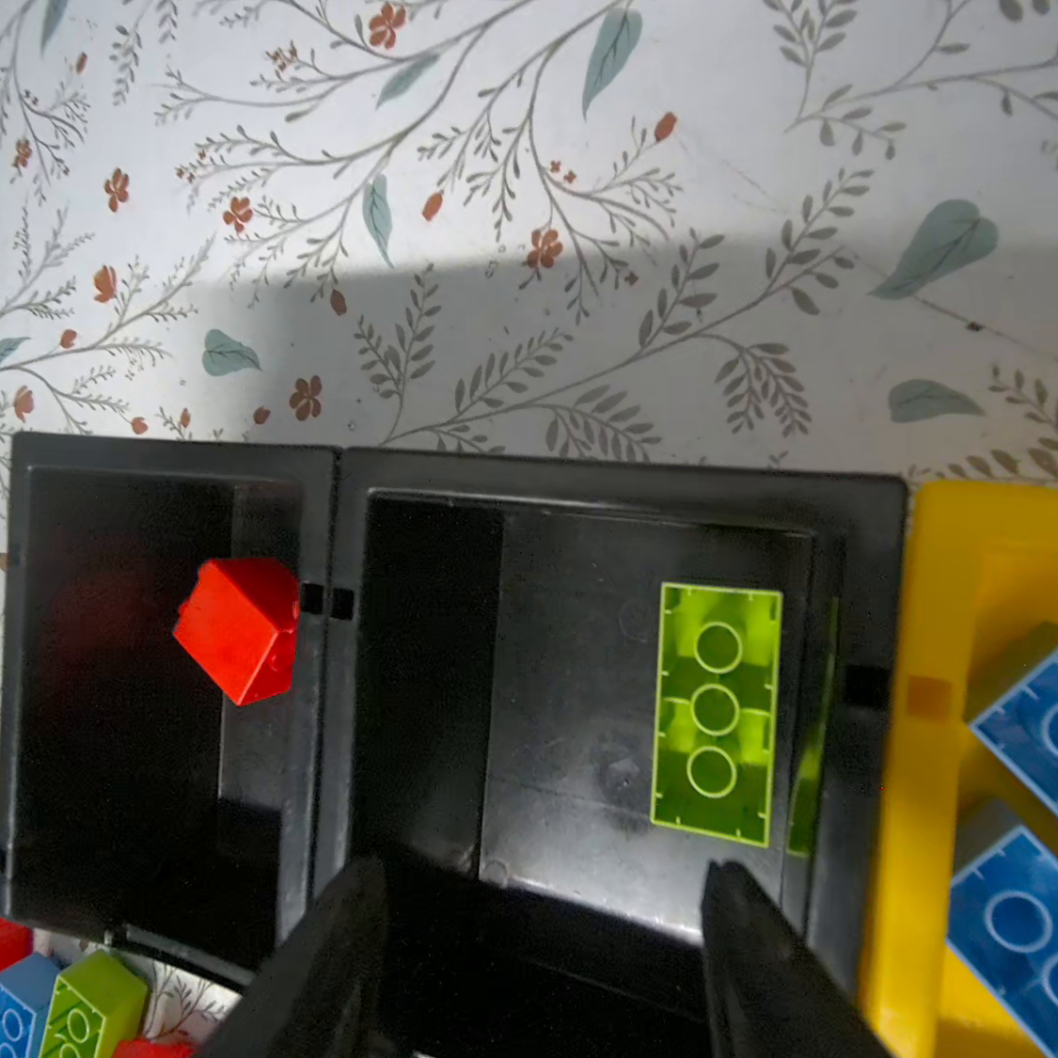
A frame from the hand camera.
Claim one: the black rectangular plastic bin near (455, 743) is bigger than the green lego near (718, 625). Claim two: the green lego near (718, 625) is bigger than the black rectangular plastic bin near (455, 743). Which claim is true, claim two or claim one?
claim one
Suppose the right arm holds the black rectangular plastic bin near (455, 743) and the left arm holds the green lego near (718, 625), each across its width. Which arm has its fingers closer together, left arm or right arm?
left arm
